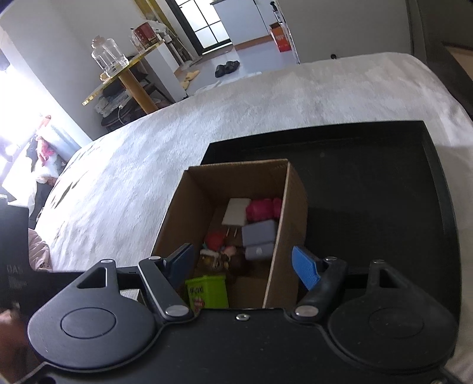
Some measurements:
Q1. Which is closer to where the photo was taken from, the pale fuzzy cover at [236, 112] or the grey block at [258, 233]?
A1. grey block

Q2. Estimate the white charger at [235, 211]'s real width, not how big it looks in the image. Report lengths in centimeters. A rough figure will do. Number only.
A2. 3

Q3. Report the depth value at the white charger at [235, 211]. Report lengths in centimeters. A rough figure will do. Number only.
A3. 31

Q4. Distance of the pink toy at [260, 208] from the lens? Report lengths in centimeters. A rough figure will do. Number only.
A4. 28

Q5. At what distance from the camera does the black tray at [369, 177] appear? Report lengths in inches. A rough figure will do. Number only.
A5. 11

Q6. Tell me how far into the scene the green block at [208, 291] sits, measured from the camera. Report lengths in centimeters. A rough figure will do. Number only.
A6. 22

